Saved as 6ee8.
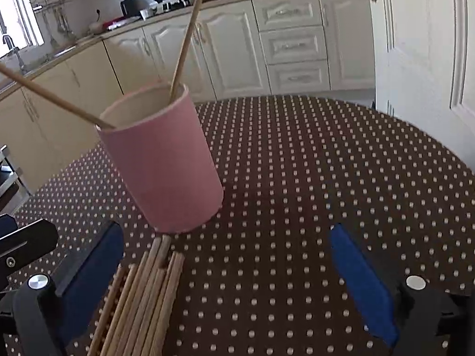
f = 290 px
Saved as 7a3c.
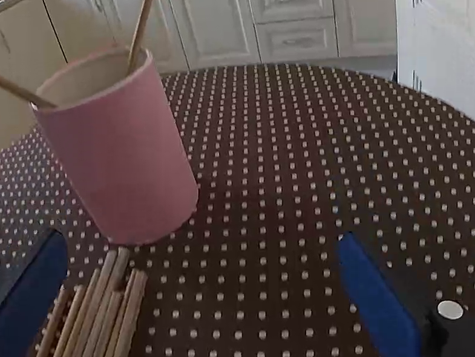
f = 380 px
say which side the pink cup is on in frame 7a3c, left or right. Left.
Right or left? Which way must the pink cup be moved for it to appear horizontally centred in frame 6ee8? Right.
